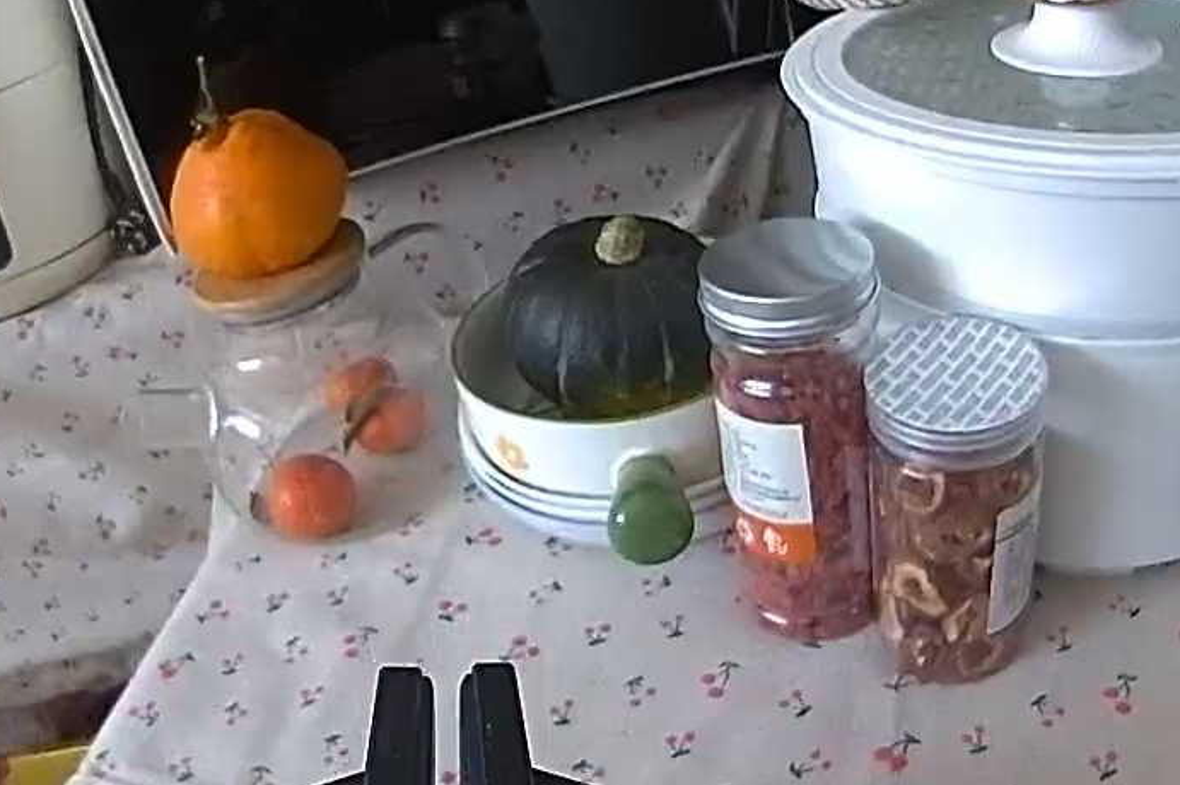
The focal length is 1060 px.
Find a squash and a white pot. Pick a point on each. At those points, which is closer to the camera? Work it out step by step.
Squash: at (258, 186), depth ≈ 42.2 cm
White pot: at (1074, 156), depth ≈ 25.4 cm
Comparison: 25.4 < 42.2
Answer: white pot
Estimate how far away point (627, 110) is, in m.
0.600
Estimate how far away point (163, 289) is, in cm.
61.4
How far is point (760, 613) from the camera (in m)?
0.389
